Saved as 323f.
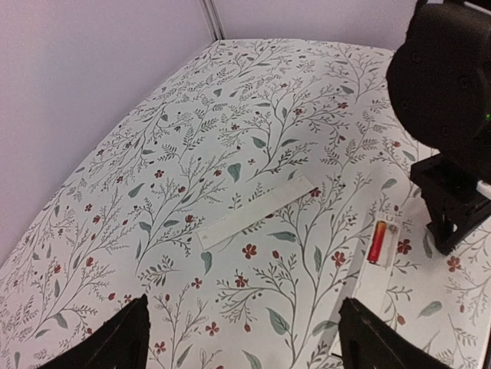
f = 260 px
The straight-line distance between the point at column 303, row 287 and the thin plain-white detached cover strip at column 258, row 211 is 105 mm.
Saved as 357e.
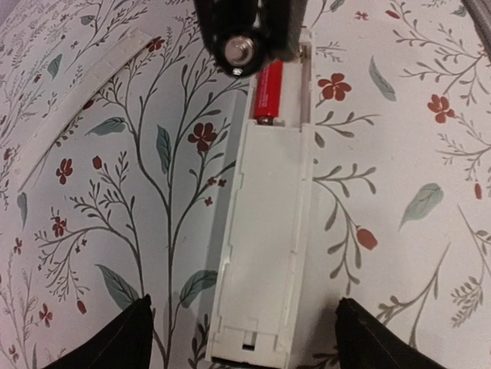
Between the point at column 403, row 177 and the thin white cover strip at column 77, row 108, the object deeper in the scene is the thin white cover strip at column 77, row 108.
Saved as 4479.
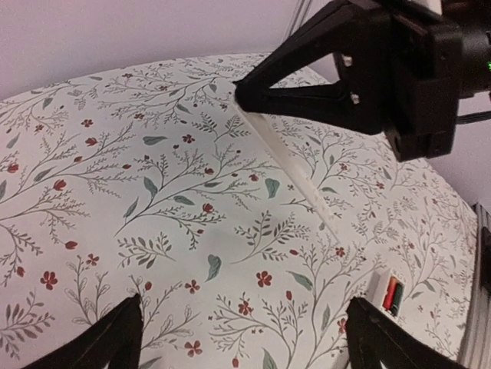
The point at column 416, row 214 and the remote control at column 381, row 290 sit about 207 mm from each other.
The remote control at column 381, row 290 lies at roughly 246 mm from the camera.
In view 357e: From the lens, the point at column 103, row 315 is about 110 mm away.
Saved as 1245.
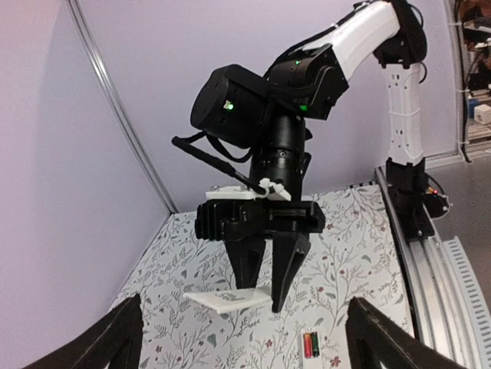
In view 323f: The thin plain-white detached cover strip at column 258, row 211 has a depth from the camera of 307 mm.
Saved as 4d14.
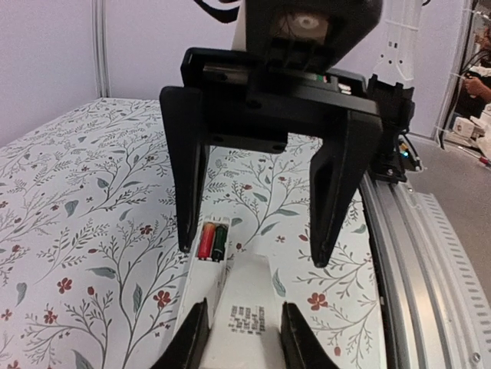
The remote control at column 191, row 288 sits 183 mm from the camera.
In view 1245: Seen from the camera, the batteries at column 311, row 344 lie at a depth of 361 mm.
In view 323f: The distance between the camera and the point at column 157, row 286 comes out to 276 mm.
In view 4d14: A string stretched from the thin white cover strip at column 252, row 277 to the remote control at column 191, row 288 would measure 60 mm.
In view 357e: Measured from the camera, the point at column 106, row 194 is 129 mm away.
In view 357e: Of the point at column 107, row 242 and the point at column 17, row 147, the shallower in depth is the point at column 107, row 242.
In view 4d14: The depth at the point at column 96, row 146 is 423 mm.
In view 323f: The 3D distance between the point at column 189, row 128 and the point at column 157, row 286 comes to 279 mm.
